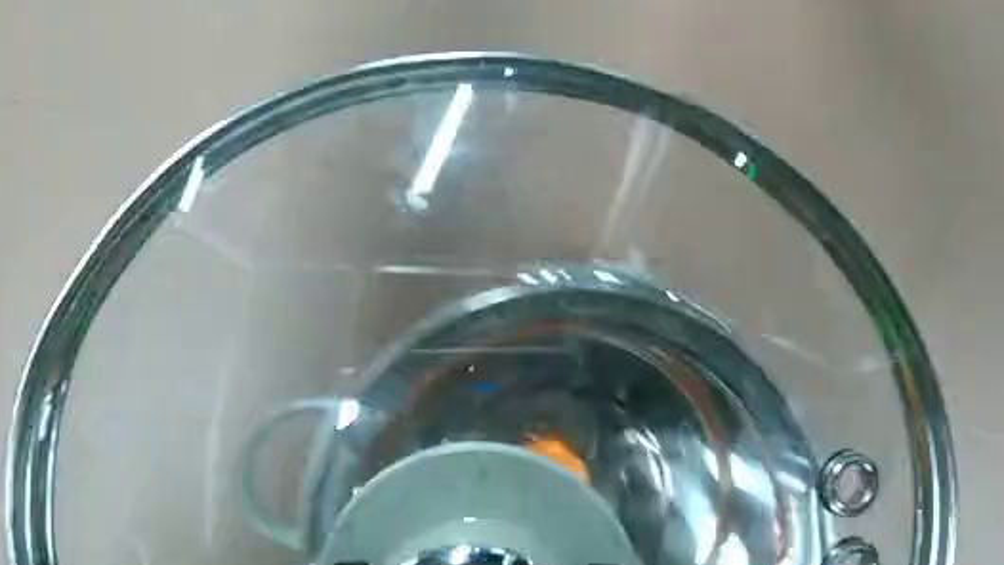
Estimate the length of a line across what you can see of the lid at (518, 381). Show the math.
Actual size ≈ 23.8 cm
Endpoints: (32, 359), (939, 400)
Size in pixels = √((939 − 32)² + (400 − 359)²) = 908 px
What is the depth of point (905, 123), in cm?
45.7
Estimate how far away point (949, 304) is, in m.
0.465
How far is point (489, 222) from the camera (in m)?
0.403
